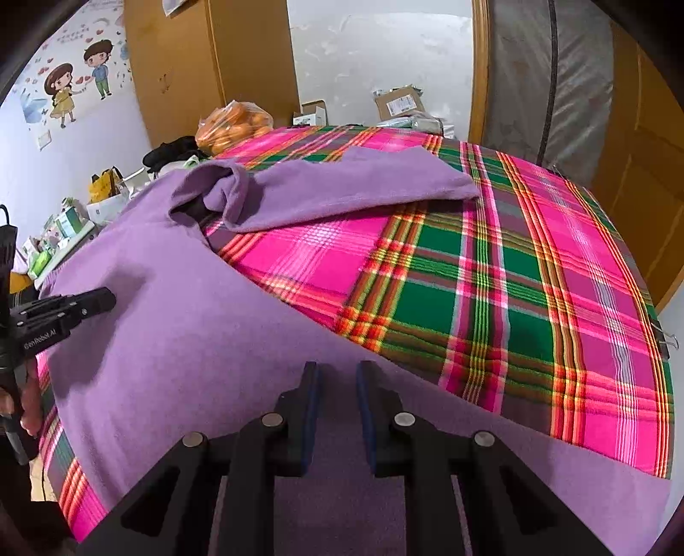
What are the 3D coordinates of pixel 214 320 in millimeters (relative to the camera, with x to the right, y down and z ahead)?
(-76, 12, 147)

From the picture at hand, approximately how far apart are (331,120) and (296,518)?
1.593 metres

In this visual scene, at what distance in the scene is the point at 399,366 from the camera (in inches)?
5.03

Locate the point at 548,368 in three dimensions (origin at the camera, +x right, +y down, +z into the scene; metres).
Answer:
(0.121, 0.040, 0.113)

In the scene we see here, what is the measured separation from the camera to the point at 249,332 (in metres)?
0.138

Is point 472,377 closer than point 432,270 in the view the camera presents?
Yes

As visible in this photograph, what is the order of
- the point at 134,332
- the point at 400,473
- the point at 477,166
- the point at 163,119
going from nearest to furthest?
the point at 400,473
the point at 134,332
the point at 477,166
the point at 163,119

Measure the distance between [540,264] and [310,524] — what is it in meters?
0.235

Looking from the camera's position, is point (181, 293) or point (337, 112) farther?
point (337, 112)

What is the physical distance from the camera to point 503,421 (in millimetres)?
95

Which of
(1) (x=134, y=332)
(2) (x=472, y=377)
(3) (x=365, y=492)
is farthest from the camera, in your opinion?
(1) (x=134, y=332)

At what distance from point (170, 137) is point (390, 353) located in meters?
1.641

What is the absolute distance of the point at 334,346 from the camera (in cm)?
12.5

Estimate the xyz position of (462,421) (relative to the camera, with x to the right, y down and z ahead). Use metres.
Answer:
(0.055, 0.053, 0.098)

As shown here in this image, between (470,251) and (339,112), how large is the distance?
1.411 metres

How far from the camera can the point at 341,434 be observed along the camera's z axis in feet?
0.335

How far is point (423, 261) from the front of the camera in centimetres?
17.8

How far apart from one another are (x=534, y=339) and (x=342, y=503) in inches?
5.45

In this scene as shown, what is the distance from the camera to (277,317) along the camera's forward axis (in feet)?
0.457

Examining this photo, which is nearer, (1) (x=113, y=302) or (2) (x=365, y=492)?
(2) (x=365, y=492)

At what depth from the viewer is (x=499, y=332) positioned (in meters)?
0.134

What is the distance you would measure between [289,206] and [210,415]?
7.05 inches

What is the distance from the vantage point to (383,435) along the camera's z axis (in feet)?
0.236
